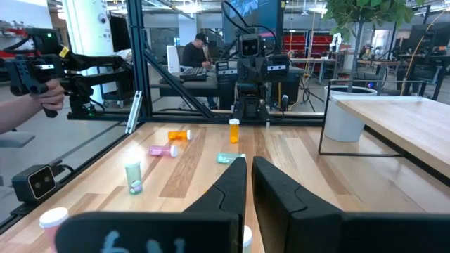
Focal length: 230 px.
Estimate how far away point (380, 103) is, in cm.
47.0
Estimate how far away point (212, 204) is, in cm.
6.1
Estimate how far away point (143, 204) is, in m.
0.359
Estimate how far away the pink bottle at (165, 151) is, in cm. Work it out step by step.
Actual size ≈ 6.2 cm
Edges: (149, 151), (176, 151)
Size in pixels = 176 − 149 = 27 px
Distance from the camera = focal length × actual size ÷ size in pixels = 230 × 6.2 ÷ 27 = 52.8 cm
